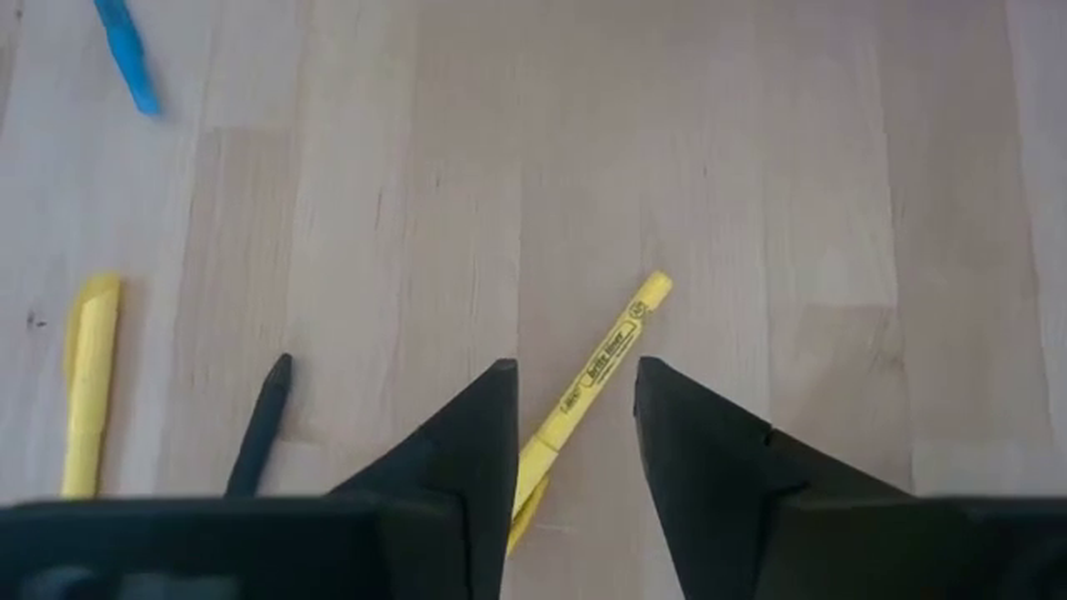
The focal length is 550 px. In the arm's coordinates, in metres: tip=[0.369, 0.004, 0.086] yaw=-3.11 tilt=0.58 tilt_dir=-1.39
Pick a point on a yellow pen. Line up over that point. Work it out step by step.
Yellow pen: pixel (599, 375)
Going straight down, the gripper lands at: (586, 402)
Offset right in the image ~ 0.004 m
Offset up in the image ~ 0.010 m
Image right, in the arm's axes = (cos(yaw), sin(yaw)) = (cos(-3.11), sin(-3.11)) = (-1.000, -0.032)
Image up, in the arm's axes = (-sin(yaw), cos(yaw)) = (0.032, -1.000)
Move = offset right * image right + offset up * image up = 0.004 * (-1.000, -0.032) + 0.010 * (0.032, -1.000) = (-0.004, -0.010) m
Goal = tip + move = (0.369, 0.004) + (-0.004, -0.010) = (0.365, -0.006) m
Length of the move = sqrt((-0.004)**2 + (-0.010)**2) = 0.011 m
Already lined up (within 0.02 m)? 0.011 < 0.02, so yes
